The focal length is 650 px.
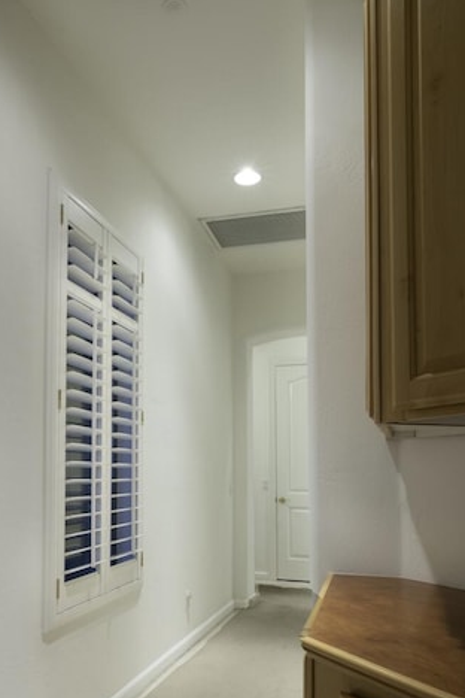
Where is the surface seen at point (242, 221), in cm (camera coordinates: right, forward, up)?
(5, 463, 86)

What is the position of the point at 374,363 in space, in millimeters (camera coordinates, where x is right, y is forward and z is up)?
(325, 1546, -39)

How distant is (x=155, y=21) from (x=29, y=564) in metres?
2.10

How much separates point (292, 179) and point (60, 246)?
6.14ft

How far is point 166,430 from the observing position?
3.82 metres

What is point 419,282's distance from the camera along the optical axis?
138 centimetres

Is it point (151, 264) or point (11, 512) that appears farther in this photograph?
point (151, 264)

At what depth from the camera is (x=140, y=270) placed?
11.6 ft

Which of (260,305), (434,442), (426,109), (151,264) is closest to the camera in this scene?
(426,109)

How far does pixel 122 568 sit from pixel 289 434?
347 centimetres

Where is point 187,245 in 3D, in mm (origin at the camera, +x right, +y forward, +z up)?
(-314, 4431, 676)

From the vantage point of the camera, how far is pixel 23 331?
7.71 ft

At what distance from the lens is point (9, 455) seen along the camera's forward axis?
2.20 m

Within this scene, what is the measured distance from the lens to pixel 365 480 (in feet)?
6.68

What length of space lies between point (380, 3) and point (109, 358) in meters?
1.89

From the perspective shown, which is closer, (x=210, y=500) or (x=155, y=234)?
(x=155, y=234)

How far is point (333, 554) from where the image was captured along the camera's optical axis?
2.03m

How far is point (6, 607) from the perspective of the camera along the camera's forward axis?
212cm

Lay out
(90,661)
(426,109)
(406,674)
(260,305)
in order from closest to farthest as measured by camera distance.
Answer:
1. (406,674)
2. (426,109)
3. (90,661)
4. (260,305)

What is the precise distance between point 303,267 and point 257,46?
2.75 meters

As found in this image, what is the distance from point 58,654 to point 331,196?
6.48 ft

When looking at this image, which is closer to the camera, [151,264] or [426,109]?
[426,109]

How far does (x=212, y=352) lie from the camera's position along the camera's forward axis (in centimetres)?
494
